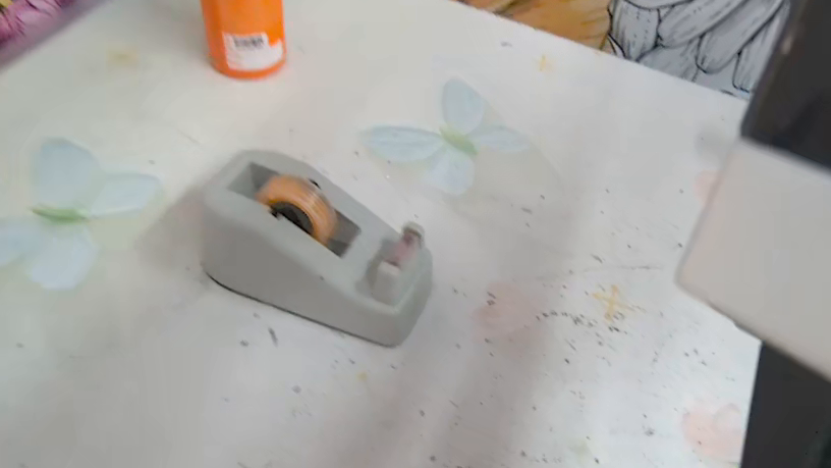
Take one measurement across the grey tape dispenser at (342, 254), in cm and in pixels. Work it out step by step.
Real span ≈ 11.9 cm
Edges: (204, 202), (429, 287)
Span in pixels = √((429 - 204)² + (287 - 202)²) = 241 px
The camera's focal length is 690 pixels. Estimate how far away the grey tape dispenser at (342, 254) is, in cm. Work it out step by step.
Depth = focal length × real span / span in pixels = 690 × 11.9 / 241 = 34.1 cm
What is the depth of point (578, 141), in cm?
50.1
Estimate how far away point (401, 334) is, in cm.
35.8
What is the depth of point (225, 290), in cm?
36.8
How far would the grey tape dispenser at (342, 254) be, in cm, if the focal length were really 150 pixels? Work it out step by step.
Depth = focal length × real span / span in pixels = 150 × 11.9 / 241 = 7.4 cm
